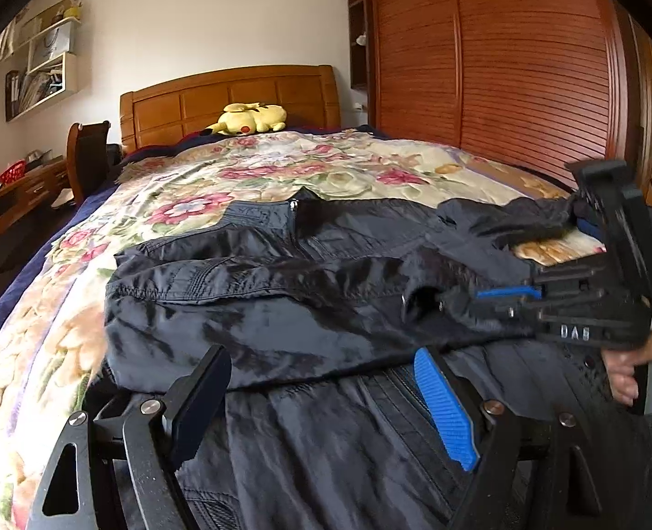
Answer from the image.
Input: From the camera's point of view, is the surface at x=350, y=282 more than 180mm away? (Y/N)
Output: Y.
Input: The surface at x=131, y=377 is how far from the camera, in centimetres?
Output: 17.8cm.
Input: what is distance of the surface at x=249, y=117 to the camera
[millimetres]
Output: 1412mm.
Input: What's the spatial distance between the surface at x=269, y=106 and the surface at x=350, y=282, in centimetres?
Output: 156.7cm.
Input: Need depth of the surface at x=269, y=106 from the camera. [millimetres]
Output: 1477mm.
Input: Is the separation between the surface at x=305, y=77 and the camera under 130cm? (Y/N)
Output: N.
